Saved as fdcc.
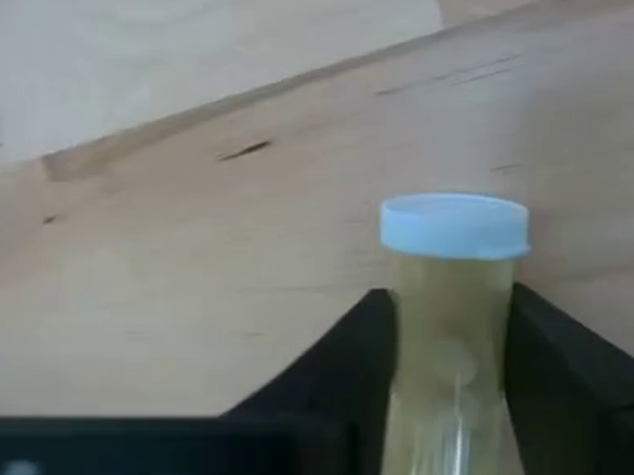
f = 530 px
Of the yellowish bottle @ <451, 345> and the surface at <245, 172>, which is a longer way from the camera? the surface at <245, 172>
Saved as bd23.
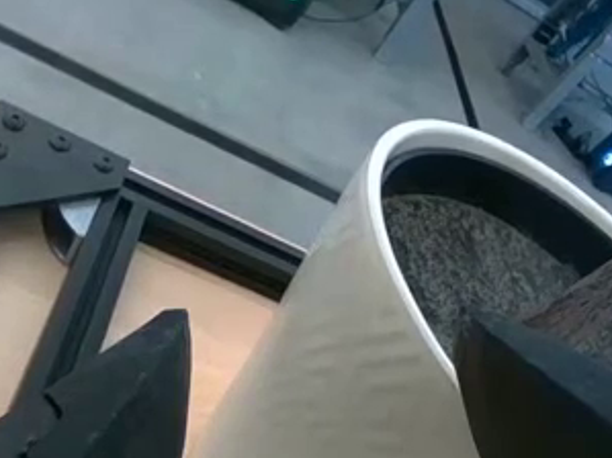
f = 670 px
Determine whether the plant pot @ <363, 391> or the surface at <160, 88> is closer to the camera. the plant pot @ <363, 391>
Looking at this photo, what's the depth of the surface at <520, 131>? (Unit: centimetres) roughly 334.9 cm
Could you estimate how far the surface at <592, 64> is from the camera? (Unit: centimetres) roughly 320.0 cm
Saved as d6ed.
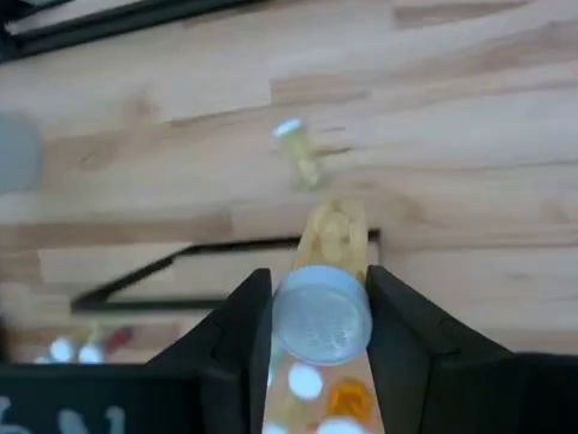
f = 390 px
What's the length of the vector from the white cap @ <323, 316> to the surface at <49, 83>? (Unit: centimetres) roughly 47.6 cm
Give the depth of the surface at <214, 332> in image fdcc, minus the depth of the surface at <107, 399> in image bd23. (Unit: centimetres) 6.7 cm
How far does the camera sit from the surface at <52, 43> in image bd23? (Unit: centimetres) roughly 185.2 cm
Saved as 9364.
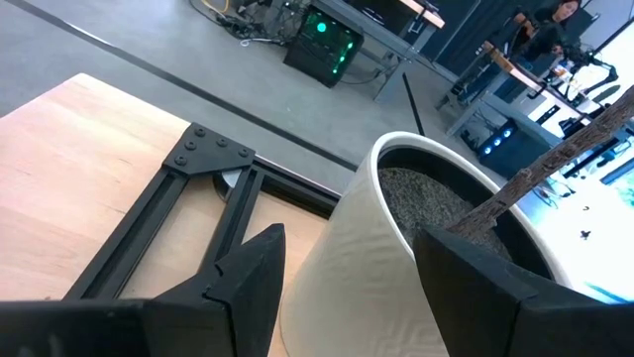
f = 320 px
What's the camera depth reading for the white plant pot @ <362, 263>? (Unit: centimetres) roughly 13.8 cm
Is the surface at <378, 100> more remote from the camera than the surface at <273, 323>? yes
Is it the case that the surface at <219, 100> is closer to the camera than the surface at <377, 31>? yes
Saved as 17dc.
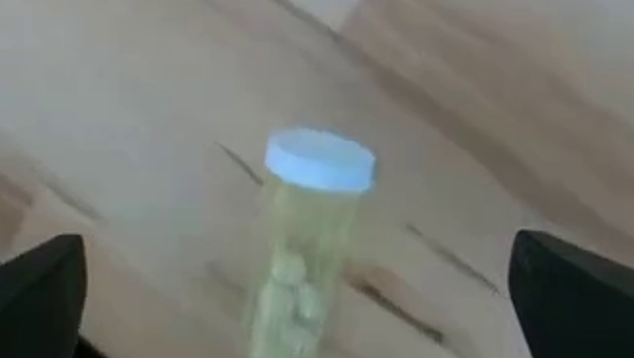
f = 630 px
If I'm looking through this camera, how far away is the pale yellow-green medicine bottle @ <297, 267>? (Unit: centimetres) roughly 18.2 cm
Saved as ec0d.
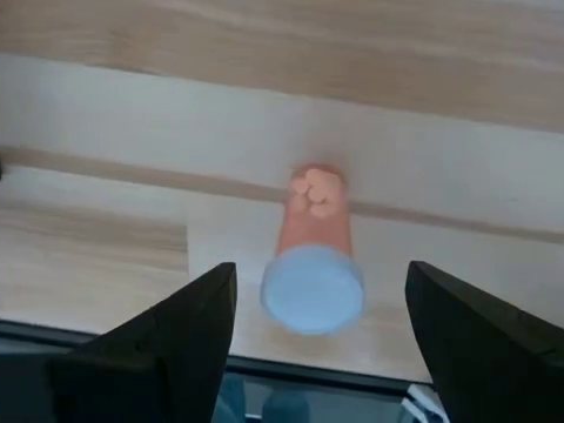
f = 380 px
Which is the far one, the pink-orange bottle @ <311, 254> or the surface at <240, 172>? the surface at <240, 172>
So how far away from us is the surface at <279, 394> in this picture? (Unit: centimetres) roughly 21.8 cm
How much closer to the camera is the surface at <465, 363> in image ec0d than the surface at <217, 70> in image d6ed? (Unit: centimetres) 31.3 cm
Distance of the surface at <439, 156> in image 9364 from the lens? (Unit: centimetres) roughly 20.8 cm
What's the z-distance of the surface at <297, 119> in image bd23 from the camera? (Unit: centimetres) roughly 230.7 cm
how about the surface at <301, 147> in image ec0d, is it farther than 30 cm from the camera no
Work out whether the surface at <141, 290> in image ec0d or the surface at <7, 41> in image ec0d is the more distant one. the surface at <141, 290> in image ec0d
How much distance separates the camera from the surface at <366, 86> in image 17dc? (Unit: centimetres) roughly 16.7 cm
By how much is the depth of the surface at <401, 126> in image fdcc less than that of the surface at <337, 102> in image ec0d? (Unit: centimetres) 2.2 cm
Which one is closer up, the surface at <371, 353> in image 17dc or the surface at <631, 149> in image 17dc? the surface at <631, 149> in image 17dc
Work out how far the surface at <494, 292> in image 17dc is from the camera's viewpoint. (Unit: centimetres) roughly 17.1 cm
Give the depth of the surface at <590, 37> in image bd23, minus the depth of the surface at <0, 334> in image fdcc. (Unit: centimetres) 338.6 cm
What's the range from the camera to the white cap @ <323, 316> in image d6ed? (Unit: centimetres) roughly 9.2 cm
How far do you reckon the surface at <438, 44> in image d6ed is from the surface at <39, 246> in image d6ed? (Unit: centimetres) roughly 49.9 cm
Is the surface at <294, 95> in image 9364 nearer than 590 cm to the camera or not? yes
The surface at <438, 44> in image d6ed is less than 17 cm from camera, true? no
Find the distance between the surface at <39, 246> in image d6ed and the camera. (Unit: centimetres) roughly 47.5 cm
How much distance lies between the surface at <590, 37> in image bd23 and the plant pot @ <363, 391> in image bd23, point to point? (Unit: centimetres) roughly 386.4 cm
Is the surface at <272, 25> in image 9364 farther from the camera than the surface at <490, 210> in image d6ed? yes
